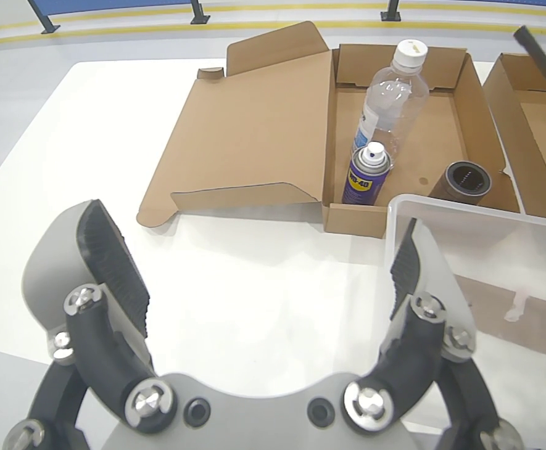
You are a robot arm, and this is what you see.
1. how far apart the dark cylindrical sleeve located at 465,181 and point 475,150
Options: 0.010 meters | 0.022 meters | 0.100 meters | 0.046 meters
0.100 meters
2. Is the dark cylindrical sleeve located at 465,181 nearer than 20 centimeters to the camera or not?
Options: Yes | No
No
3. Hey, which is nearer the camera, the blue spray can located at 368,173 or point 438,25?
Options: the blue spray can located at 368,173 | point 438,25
the blue spray can located at 368,173
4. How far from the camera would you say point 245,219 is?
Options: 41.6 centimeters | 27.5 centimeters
41.6 centimeters
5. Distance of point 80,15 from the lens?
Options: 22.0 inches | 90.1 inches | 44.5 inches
90.1 inches
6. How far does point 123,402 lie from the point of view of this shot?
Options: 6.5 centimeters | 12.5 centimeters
6.5 centimeters
